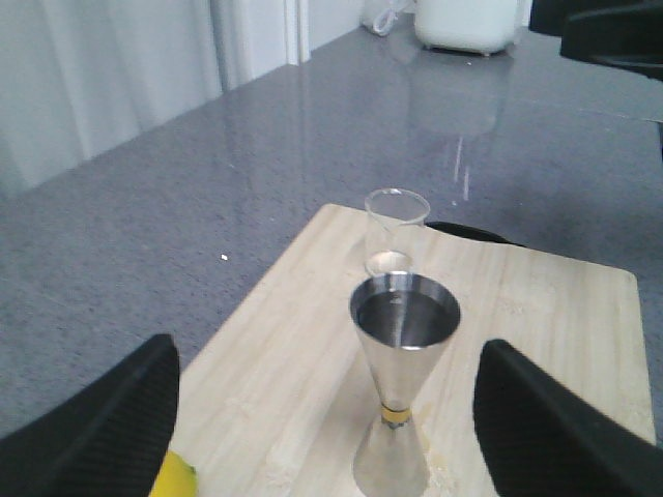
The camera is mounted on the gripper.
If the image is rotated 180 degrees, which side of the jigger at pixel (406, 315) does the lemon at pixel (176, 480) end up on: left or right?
Right

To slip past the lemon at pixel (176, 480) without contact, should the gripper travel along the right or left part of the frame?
Right

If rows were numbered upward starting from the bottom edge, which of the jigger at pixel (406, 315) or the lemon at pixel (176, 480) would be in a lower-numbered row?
The lemon

